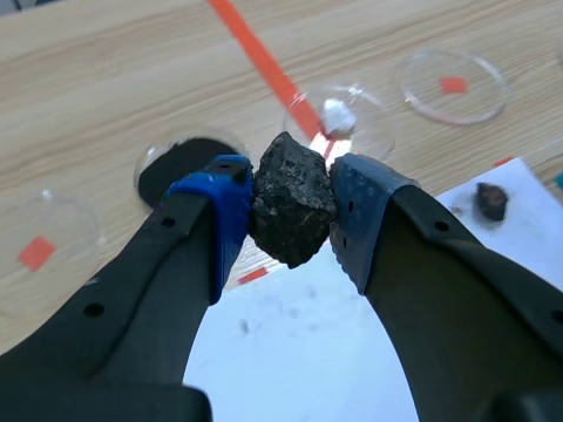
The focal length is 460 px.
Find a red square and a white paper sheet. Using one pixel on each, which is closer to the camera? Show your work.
Red square: pixel (35, 254), depth ≈ 31.9 cm
White paper sheet: pixel (339, 381), depth ≈ 26.7 cm
Compare the depths: 26.7 < 31.9
Answer: white paper sheet
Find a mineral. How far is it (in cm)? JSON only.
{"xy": [291, 227], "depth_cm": 12.5}
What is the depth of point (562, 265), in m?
0.306
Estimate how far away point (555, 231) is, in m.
0.321
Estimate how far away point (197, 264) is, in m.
0.107
